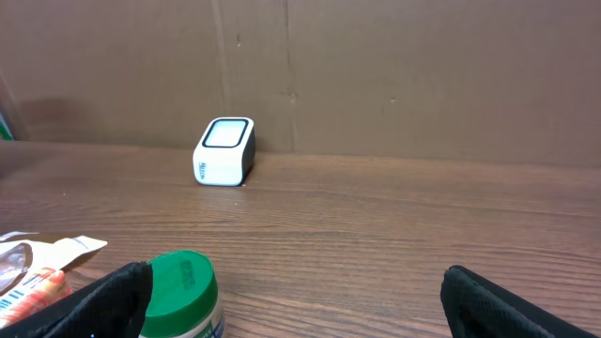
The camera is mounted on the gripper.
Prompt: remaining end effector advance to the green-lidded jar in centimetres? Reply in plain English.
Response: 7.9 cm along the approach axis.

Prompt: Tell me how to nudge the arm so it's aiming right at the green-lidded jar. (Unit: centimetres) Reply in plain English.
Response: 8.0 cm left and 10.8 cm down.

